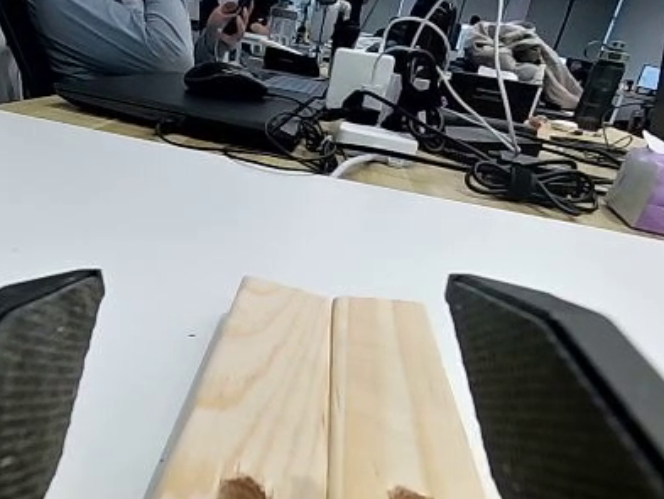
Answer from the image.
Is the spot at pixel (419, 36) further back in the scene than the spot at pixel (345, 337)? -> Yes
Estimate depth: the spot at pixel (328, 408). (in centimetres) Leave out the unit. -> 13.9
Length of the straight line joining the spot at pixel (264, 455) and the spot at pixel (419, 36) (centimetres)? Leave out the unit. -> 64.6
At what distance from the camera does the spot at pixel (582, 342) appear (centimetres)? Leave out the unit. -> 6.7
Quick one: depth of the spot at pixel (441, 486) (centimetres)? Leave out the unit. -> 12.0
